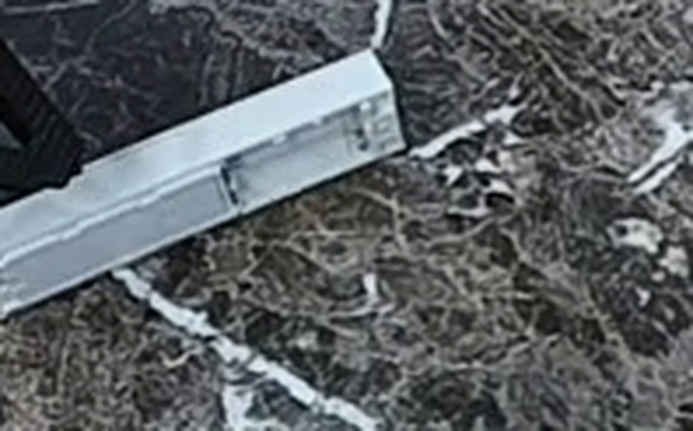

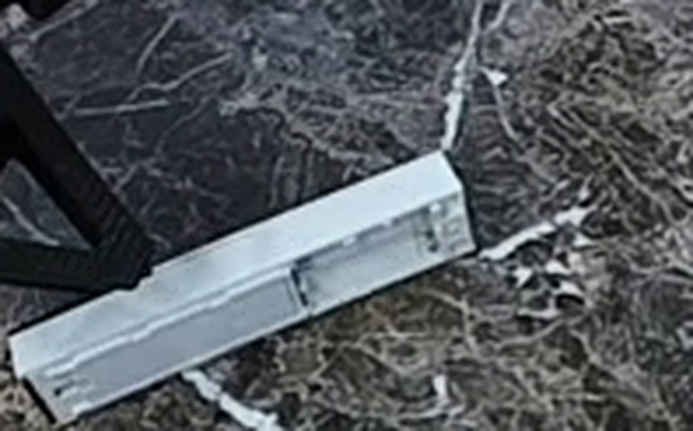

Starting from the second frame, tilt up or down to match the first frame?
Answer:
down
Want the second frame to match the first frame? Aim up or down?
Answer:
down
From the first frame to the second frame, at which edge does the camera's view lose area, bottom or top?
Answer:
bottom
